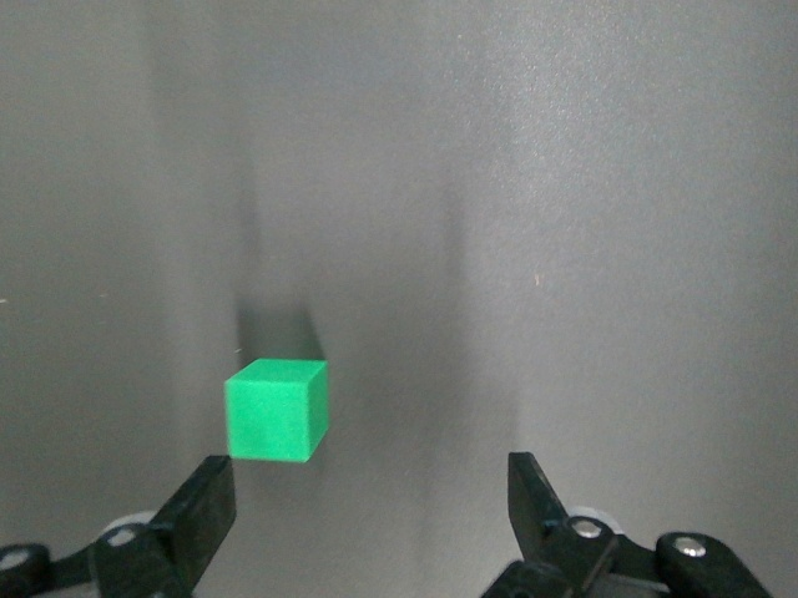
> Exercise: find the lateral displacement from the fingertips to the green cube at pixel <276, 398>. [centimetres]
It's 4.1cm to the left.
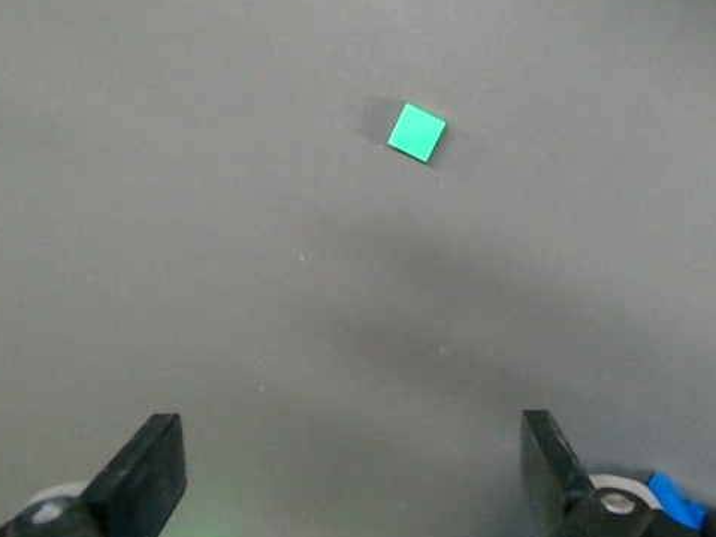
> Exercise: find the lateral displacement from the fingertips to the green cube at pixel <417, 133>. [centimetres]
It's 3.2cm to the right.
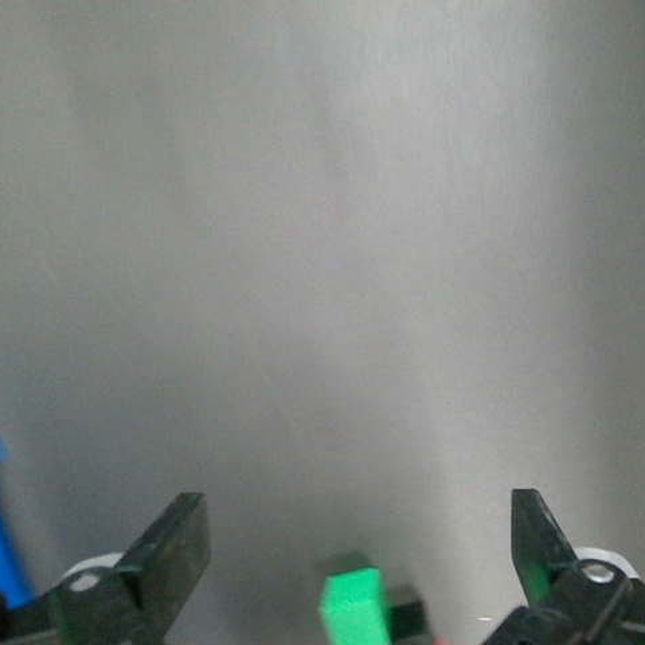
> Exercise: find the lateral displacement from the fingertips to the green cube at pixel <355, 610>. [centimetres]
It's 1.5cm to the left.
